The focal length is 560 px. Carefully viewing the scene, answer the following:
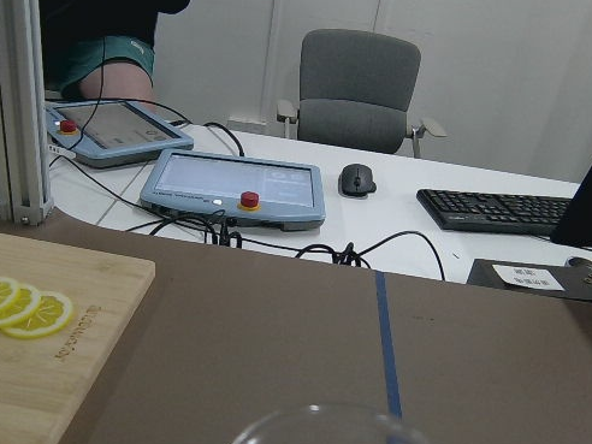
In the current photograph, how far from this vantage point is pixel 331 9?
233.2 centimetres

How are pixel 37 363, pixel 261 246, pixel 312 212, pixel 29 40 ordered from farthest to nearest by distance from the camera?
1. pixel 312 212
2. pixel 261 246
3. pixel 29 40
4. pixel 37 363

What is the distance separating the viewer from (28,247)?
1.746 ft

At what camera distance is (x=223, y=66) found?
2456 millimetres

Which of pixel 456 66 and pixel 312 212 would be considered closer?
pixel 312 212

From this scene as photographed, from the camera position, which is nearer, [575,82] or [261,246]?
[261,246]

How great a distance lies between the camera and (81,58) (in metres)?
1.439

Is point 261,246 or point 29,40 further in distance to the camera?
point 261,246

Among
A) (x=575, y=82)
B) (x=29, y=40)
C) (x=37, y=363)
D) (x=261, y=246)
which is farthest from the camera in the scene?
(x=575, y=82)

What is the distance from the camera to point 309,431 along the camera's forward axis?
338mm

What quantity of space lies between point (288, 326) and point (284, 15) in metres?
2.072

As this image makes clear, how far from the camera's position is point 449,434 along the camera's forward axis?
16.90 inches

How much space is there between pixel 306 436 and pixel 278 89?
7.459ft

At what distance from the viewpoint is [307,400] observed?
0.437 metres

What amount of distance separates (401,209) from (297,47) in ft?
5.138

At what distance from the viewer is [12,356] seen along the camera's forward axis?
0.406 metres

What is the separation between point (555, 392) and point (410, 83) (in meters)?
1.746

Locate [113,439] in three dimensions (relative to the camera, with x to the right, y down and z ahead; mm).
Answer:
(-126, 150, 377)

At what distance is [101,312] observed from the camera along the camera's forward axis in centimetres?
46.6

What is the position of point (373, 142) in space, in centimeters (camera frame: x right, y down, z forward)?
(28.8, -29.5, 208.6)

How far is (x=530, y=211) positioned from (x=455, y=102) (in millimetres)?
1555

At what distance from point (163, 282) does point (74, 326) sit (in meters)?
0.114

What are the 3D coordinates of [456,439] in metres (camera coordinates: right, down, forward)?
(0.123, 0.167, 0.425)
